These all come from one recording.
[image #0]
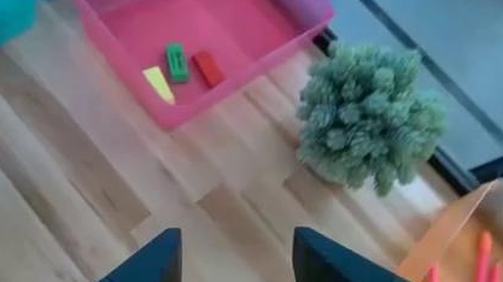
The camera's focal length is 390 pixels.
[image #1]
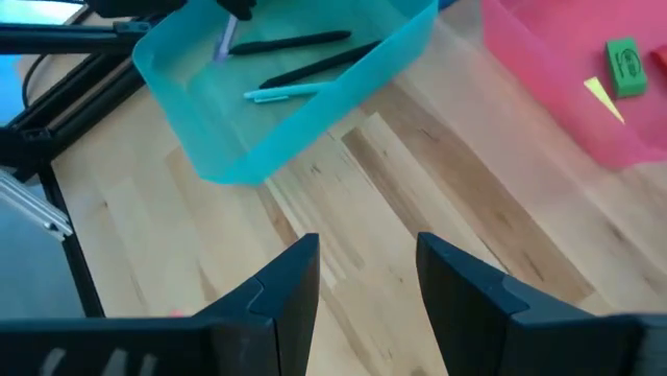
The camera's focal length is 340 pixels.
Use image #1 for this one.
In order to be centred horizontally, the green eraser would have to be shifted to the left.
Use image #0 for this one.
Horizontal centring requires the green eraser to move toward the right.
